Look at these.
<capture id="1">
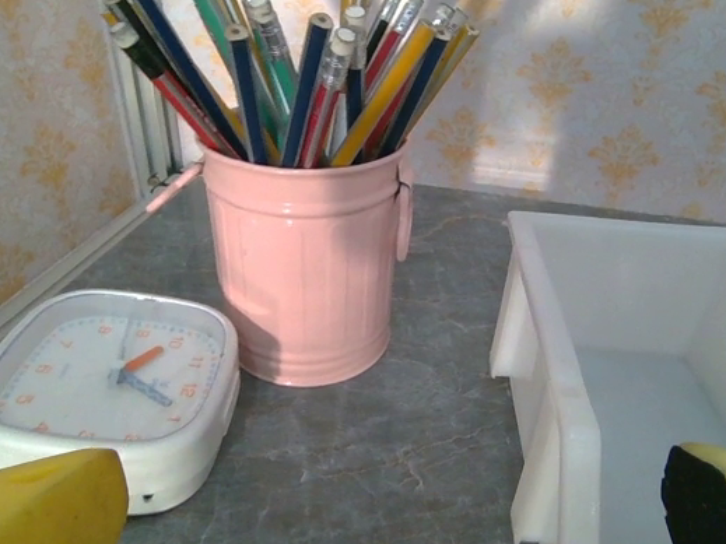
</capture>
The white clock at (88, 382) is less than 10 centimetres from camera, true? no
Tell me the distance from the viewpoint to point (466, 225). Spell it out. forty-two centimetres
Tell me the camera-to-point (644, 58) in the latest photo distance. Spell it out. forty-two centimetres
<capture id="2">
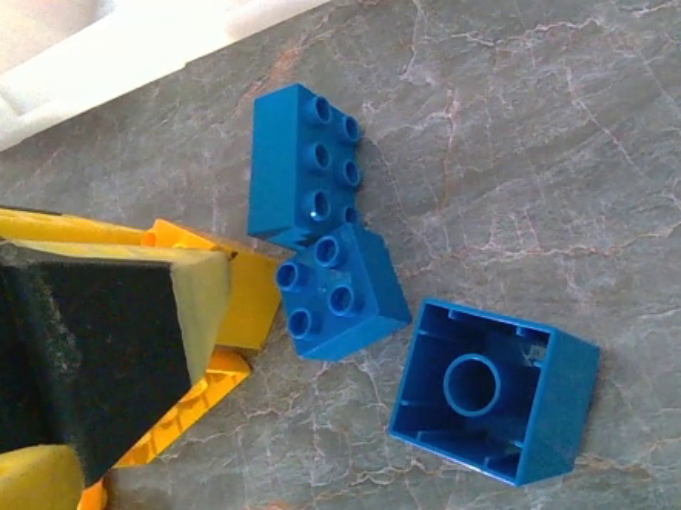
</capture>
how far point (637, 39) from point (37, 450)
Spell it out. seventeen centimetres
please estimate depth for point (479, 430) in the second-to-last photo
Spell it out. twenty-five centimetres
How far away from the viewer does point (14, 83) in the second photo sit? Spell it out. twenty-eight centimetres
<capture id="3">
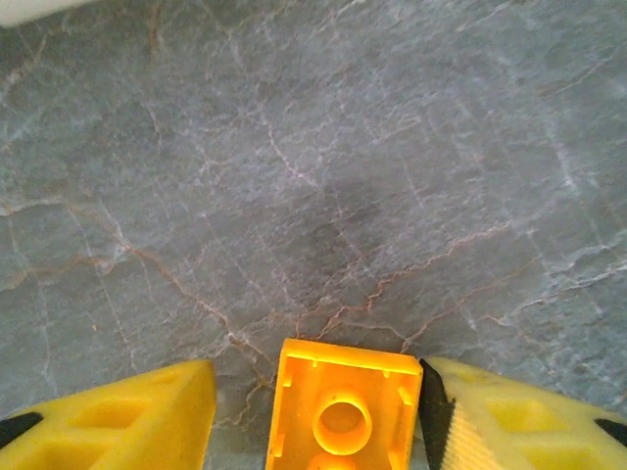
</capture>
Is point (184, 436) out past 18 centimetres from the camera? no
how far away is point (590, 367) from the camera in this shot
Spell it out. ten centimetres
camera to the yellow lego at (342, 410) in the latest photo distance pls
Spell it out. nine centimetres
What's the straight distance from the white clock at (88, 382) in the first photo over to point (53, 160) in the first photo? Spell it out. twenty-six centimetres
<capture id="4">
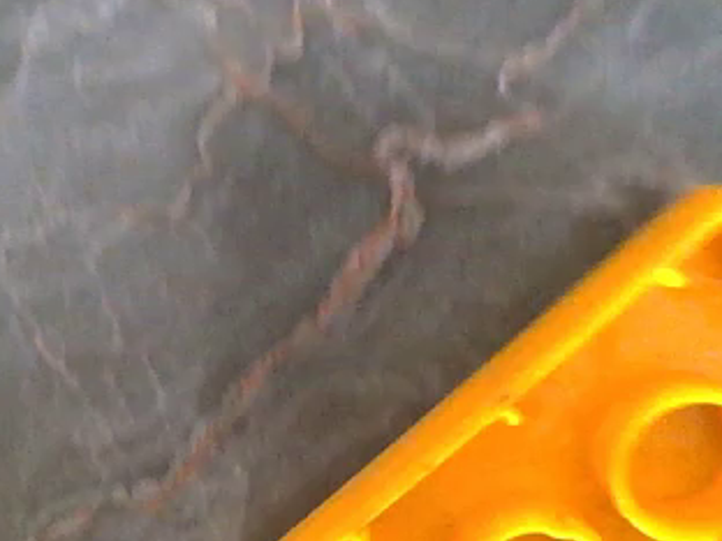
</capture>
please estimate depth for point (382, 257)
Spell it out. nine centimetres
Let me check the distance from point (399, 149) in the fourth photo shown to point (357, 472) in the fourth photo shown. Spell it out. three centimetres
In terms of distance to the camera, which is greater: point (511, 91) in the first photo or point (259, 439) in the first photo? point (511, 91) in the first photo
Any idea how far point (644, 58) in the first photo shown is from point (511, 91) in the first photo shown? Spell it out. ten centimetres
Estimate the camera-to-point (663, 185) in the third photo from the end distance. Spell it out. fifteen centimetres
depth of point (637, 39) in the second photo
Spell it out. sixteen centimetres
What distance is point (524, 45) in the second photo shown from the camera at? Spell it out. eighteen centimetres
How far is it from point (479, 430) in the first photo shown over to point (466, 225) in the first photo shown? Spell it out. twenty centimetres
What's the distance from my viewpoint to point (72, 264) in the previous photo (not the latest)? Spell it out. ten centimetres
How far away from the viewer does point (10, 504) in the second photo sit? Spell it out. eight centimetres
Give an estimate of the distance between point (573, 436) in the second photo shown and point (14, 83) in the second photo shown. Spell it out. twenty-eight centimetres
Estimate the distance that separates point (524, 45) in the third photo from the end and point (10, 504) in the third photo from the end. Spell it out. seventeen centimetres
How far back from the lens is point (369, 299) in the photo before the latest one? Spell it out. ten centimetres
